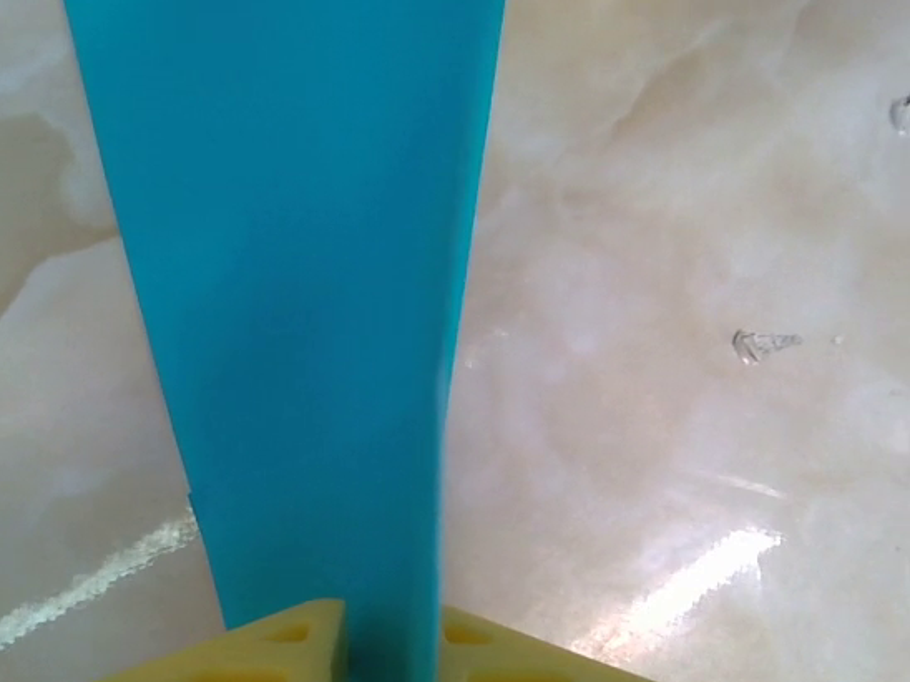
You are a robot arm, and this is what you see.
Sideways adjustment for the folded blue paper near (304, 271)?

left 12 millimeters

What's the camera depth reading for the folded blue paper near (304, 271)?

roughly 102 millimeters

Where does the folded blue paper near (304, 271) lie vertically with respect to the gripper's line of approach, according to the wrist camera?

up 44 millimeters

